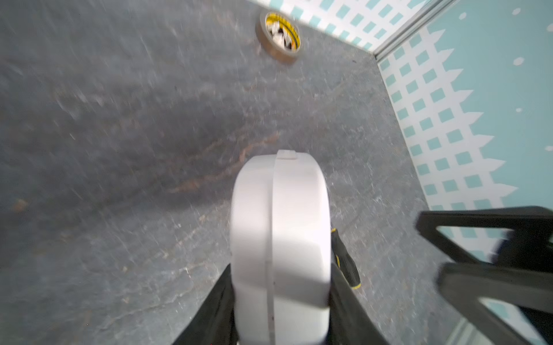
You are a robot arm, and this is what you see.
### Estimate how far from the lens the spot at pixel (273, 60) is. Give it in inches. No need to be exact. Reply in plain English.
The camera sees the spot at pixel (273, 60) at a depth of 14 inches.

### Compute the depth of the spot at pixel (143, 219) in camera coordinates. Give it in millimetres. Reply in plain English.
Looking through the camera, the spot at pixel (143, 219) is about 188 millimetres away.

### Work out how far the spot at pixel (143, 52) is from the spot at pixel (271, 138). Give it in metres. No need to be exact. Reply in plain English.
The direct distance between the spot at pixel (143, 52) and the spot at pixel (271, 138) works out to 0.19 metres.

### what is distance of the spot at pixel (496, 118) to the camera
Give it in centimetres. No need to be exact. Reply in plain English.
The depth of the spot at pixel (496, 118) is 47 centimetres.

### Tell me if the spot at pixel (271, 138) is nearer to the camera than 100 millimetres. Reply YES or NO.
NO

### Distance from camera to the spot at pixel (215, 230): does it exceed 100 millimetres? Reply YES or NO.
YES

